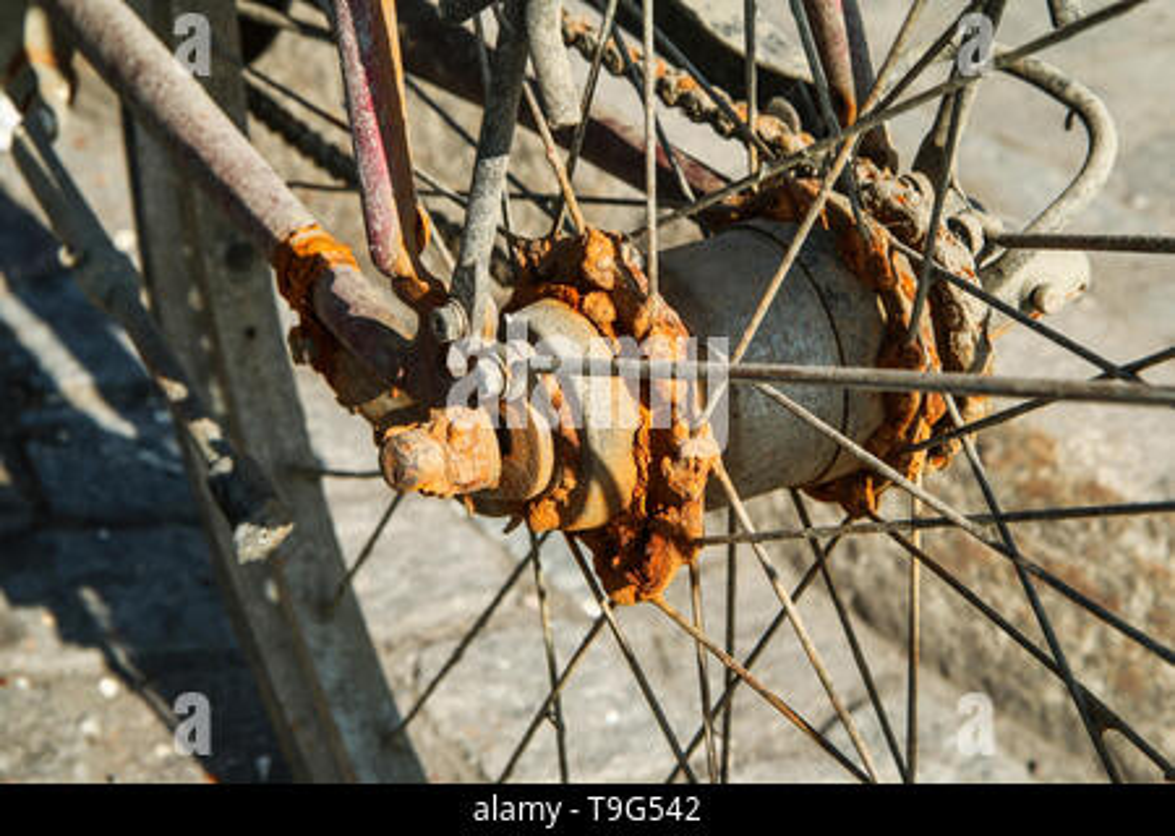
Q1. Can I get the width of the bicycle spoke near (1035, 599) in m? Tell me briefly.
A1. It's about 0.002 meters across.

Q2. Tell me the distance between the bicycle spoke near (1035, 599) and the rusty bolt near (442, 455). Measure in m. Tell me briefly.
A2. They're about 0.139 meters apart.

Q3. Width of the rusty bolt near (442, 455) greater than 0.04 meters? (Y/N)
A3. N.

